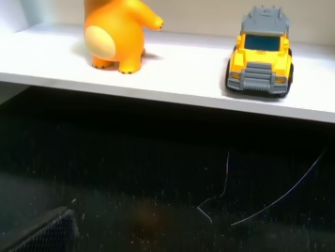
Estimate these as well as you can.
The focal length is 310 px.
Prompt: Which object has the greater depth, the surface at (332,145) or the truck @ (262,51)?
Response: surface at (332,145)

Prompt: How far do you reckon the truck @ (262,51) is from the surface at (7,247)? Answer in inches. Digits only.
Response: 9.7

Prompt: Along the viewing direction, how far away is the surface at (200,32)? Answer in inches. Digits only.
Response: 18.3

Prompt: Is the surface at (7,247) in excess of 6 inches from the lens? True or false?
Response: False.

Prompt: Depth estimate for the surface at (7,163), please. Answer in inches. Digits only.
Response: 15.0

Prompt: How far into the scene is the surface at (312,195), counting from the camera? Answer in inches. Digits only.
Response: 11.8

